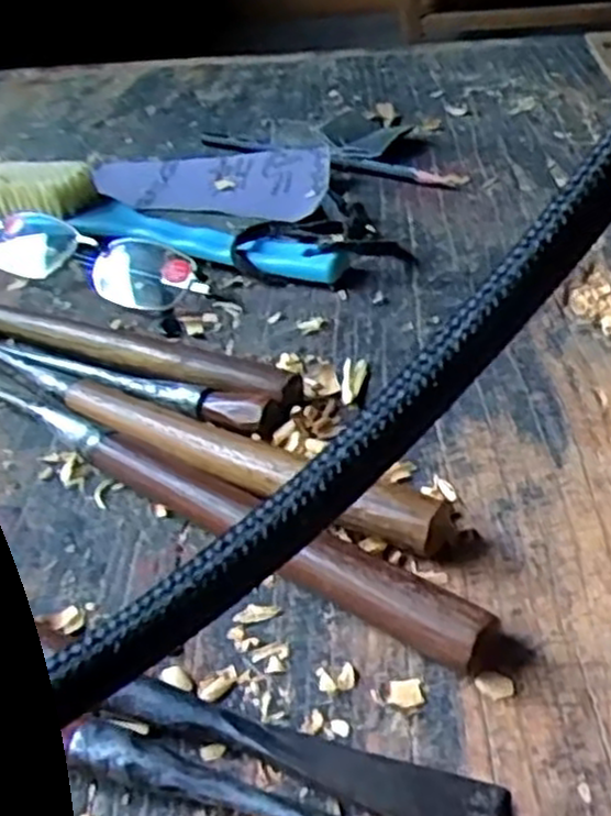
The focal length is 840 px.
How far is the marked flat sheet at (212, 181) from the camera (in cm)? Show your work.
Edges: (96, 190), (330, 178)
True size ≈ 13.4 cm
Size in the image = √((330 - 96)² + (190 - 178)²) = 234 px
Distance = focal length · true size / size in the image = 840 · 13.4 / 234 = 48.1 cm
